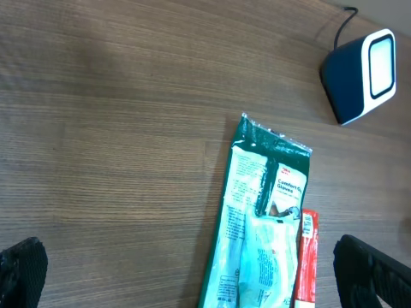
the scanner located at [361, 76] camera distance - 394 mm
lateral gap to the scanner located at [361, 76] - Right: 243 mm
